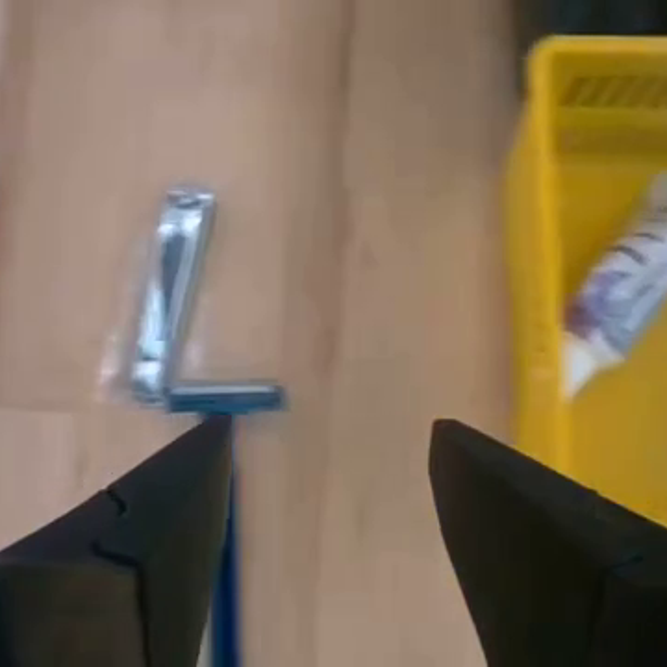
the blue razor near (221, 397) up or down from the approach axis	down
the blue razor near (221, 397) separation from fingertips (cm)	10.8
